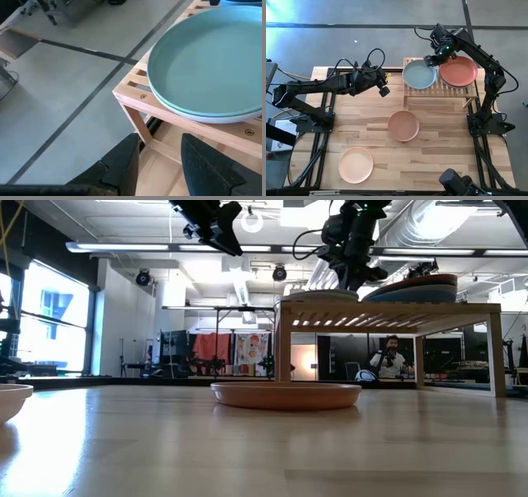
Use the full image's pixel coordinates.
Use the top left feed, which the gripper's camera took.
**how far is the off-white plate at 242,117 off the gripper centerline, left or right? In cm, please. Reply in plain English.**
It's 8.5 cm to the right.

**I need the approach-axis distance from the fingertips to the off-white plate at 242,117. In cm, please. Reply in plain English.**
Approx. 9.6 cm.

